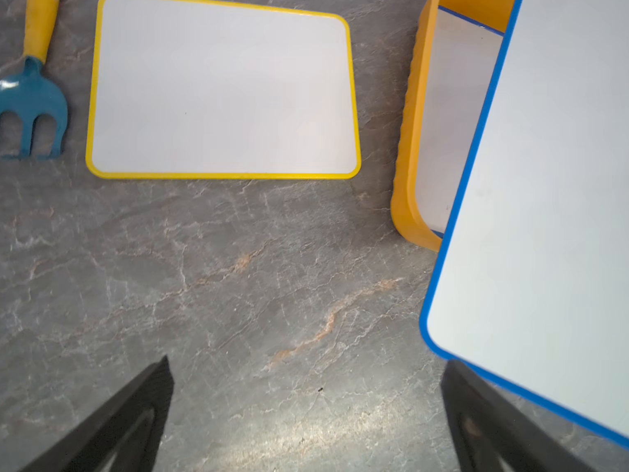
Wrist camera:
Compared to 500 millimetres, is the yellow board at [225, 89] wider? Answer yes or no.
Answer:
no
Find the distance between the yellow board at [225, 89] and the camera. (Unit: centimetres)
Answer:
32.6
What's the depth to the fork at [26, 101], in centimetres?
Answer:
28.1
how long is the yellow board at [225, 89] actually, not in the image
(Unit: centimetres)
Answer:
30.1
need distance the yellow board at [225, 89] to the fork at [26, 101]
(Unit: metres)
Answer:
0.198
